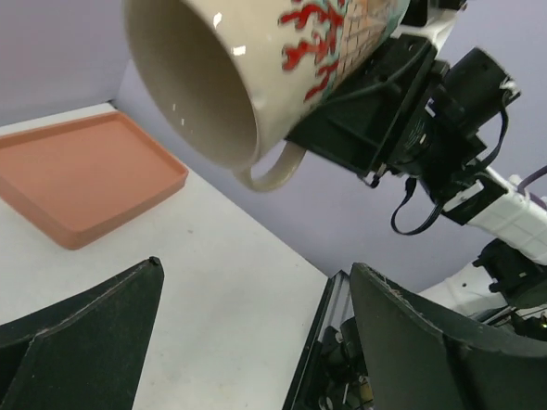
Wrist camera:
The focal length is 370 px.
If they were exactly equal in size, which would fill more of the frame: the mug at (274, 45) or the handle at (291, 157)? the mug
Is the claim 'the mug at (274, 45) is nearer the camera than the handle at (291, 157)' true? yes
